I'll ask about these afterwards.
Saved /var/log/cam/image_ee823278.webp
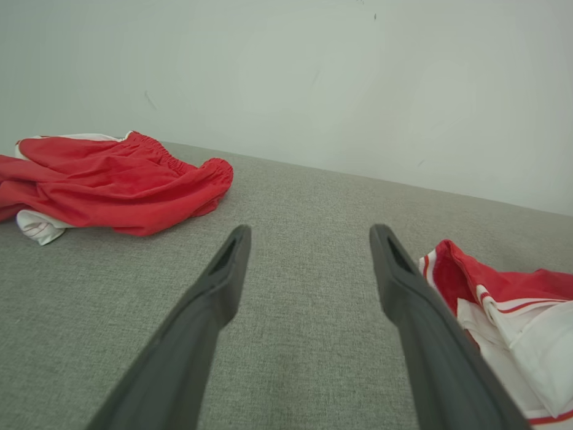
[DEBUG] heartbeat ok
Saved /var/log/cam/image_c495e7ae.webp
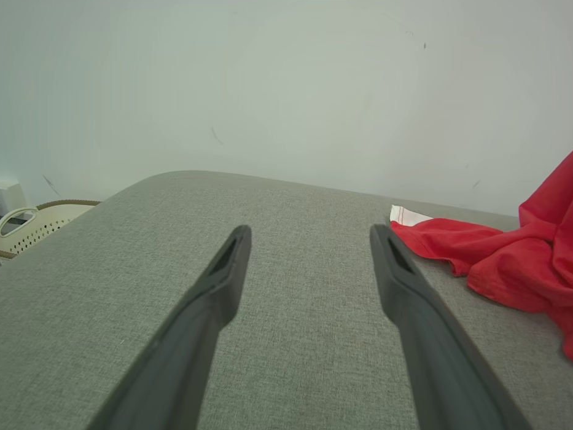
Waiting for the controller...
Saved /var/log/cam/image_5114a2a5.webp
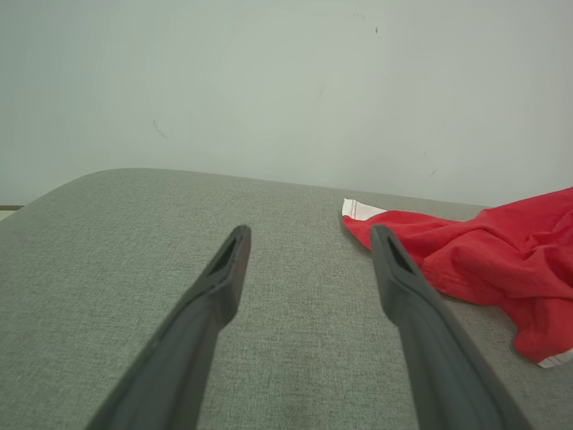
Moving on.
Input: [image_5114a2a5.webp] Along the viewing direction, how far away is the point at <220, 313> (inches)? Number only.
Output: 3.2
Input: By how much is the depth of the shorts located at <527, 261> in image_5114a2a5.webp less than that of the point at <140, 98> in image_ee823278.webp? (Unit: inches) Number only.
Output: 14.3
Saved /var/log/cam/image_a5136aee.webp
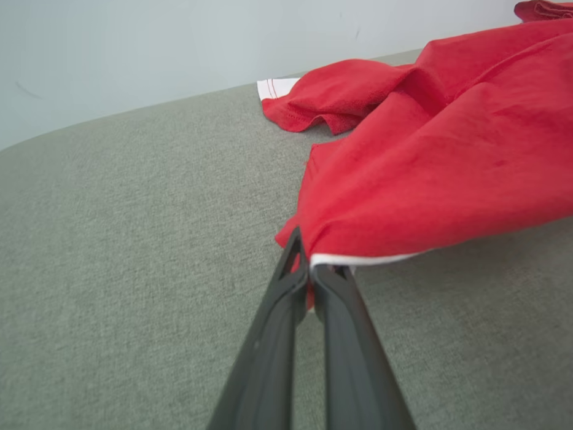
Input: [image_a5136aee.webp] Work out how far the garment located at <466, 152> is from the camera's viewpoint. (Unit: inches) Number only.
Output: 5.8
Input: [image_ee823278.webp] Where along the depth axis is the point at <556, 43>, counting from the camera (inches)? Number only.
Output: 19.7
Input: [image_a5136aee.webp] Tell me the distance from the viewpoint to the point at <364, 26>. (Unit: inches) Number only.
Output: 21.1
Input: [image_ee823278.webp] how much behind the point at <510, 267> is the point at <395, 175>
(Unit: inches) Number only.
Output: 13.5
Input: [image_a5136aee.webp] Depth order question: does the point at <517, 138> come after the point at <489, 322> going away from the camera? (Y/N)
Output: Y
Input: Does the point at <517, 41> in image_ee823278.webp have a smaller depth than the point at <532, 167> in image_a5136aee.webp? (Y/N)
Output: N
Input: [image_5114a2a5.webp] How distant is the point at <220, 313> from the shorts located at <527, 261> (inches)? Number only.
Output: 9.5
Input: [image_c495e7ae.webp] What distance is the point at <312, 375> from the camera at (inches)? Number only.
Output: 7.9
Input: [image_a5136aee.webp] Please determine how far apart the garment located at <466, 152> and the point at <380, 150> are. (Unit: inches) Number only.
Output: 1.7
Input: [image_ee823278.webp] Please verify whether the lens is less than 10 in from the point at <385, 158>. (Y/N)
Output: N
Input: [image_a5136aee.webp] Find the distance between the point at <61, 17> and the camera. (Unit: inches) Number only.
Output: 16.9
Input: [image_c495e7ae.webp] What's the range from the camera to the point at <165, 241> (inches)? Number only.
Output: 12.4
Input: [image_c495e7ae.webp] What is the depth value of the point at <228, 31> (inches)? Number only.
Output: 21.8
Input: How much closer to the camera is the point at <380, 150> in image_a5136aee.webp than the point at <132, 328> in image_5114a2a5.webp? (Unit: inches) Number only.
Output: 2.0
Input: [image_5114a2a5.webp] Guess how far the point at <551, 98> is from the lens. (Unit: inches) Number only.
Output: 20.5
